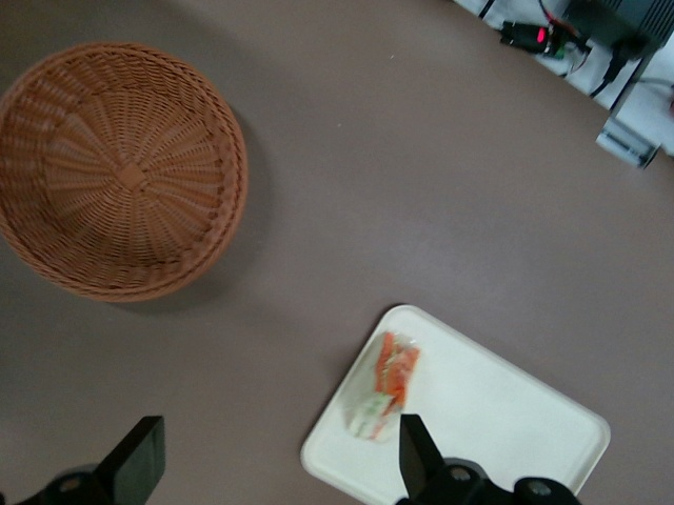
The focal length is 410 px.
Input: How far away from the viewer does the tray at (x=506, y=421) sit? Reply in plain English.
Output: The tray at (x=506, y=421) sits 0.560 m from the camera.
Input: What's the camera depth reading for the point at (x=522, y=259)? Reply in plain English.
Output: The estimated depth of the point at (x=522, y=259) from the camera is 0.553 m.
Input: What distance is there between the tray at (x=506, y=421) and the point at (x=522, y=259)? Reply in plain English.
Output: A string stretched from the tray at (x=506, y=421) to the point at (x=522, y=259) would measure 0.225 m.
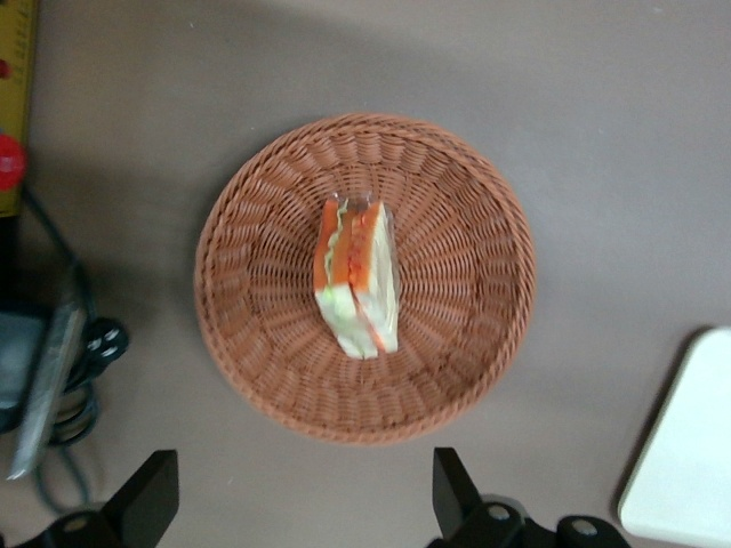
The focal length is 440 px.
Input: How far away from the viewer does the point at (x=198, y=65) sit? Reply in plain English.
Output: The point at (x=198, y=65) sits 0.374 m from the camera.
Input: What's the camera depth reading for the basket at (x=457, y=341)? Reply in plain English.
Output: The estimated depth of the basket at (x=457, y=341) from the camera is 0.432 m.
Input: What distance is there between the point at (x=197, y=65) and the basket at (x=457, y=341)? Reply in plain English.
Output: A string stretched from the point at (x=197, y=65) to the basket at (x=457, y=341) would measure 0.341 m.
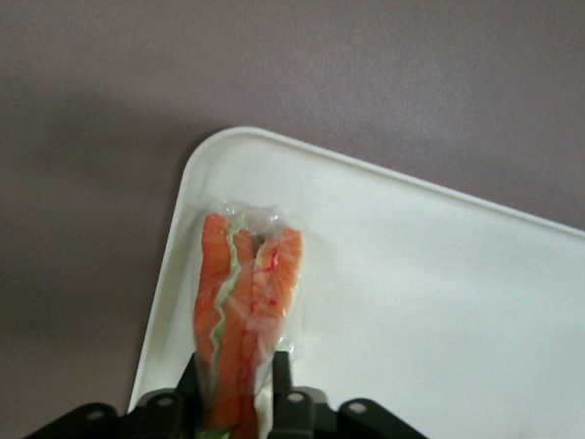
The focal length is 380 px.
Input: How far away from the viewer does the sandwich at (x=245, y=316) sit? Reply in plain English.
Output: The sandwich at (x=245, y=316) sits 0.152 m from the camera.
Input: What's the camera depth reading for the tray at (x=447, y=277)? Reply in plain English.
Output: The estimated depth of the tray at (x=447, y=277) from the camera is 0.234 m.
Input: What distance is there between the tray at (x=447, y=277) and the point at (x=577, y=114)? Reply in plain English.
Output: A string stretched from the tray at (x=447, y=277) to the point at (x=577, y=114) would measure 0.119 m.
